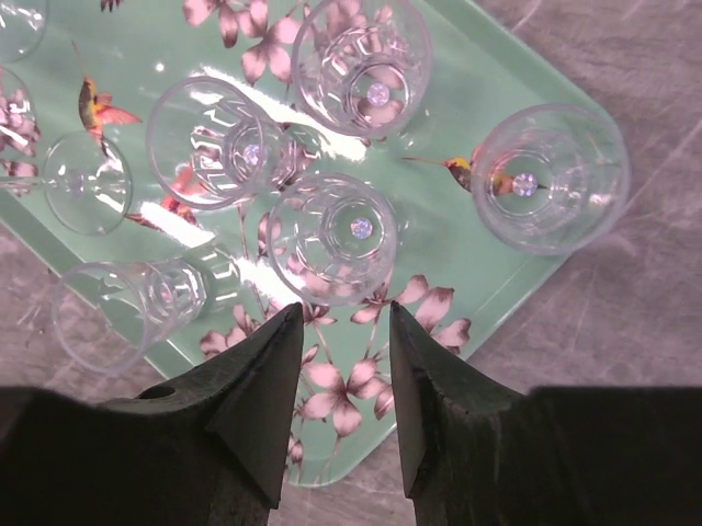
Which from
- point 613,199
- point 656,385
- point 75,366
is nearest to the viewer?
point 613,199

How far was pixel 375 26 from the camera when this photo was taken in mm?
255

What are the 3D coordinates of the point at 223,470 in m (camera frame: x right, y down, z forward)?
(-0.021, 0.033, 0.067)

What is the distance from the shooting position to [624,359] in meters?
0.258

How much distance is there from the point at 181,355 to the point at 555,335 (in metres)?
0.257

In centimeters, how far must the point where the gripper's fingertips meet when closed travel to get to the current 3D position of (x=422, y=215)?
13.3

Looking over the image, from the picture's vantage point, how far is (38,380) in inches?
13.90

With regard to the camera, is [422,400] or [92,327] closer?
[422,400]

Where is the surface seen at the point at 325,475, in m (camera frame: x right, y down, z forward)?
(-0.024, 0.148, 0.297)

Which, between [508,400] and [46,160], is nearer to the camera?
[508,400]

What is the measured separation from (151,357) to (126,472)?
0.977 feet

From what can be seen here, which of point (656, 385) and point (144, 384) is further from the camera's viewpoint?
point (144, 384)

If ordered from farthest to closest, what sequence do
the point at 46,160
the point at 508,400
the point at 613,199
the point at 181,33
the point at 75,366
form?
the point at 75,366
the point at 46,160
the point at 181,33
the point at 613,199
the point at 508,400

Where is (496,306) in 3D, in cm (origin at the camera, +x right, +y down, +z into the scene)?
(8.2, 2.7, 26.0)

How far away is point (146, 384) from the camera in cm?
33.2

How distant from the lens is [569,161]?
9.39 inches

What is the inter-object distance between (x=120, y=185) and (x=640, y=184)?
0.335m

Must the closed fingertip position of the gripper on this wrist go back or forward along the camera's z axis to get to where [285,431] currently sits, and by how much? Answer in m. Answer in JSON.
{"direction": "back", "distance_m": 0.029}

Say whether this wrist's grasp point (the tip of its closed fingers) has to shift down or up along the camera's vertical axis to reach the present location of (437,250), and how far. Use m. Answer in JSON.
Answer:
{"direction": "up", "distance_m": 0.025}

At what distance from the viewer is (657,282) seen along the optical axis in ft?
0.815

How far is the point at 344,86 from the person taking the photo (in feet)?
0.863

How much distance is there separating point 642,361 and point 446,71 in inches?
8.18

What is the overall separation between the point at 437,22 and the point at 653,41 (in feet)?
0.384

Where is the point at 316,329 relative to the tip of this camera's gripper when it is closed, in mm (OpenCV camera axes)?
(-24, 28, 141)

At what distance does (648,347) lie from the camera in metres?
0.255

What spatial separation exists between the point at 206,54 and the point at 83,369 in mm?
261

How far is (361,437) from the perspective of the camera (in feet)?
0.962
